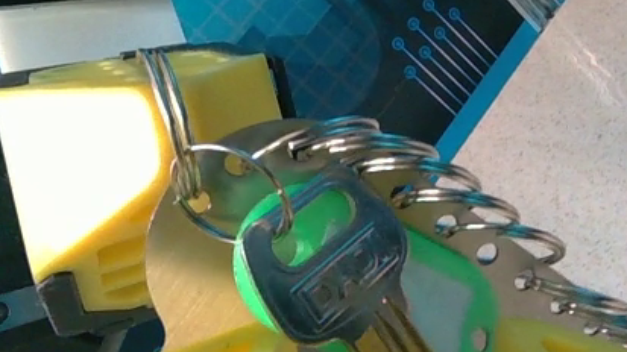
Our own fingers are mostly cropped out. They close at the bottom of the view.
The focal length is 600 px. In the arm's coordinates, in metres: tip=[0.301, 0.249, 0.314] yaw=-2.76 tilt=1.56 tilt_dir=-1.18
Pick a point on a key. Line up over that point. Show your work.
Key: at (337, 289)
Going straight down, the gripper lands at: (393, 347)
Gap right in the image ≈ 0.002 m
Gap up in the image ≈ 0.000 m
Image right, in the arm's axes = (cos(yaw), sin(yaw)) = (cos(-2.76), sin(-2.76)) = (-0.928, -0.372)
Image up, in the arm's axes = (-sin(yaw), cos(yaw)) = (0.372, -0.928)
Move = gap right × image right + gap up × image up = 0.002 × (-0.928, -0.372) + 0.000 × (0.372, -0.928) = (-0.002, -0.001) m
Goal = tip + move = (0.301, 0.249) + (-0.002, -0.001) = (0.299, 0.248) m
Distance to move = √((-0.002)² + (-0.001)²) = 0.002 m
Lined up already (within 0.02 m)? 0.002 < 0.02, so yes
